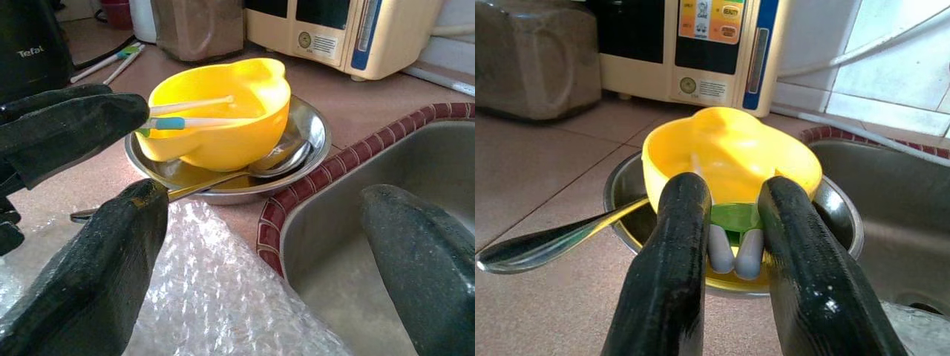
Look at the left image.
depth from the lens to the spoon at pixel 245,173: 21.0 centimetres
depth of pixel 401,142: 29.8 centimetres
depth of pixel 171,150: 18.5 centimetres
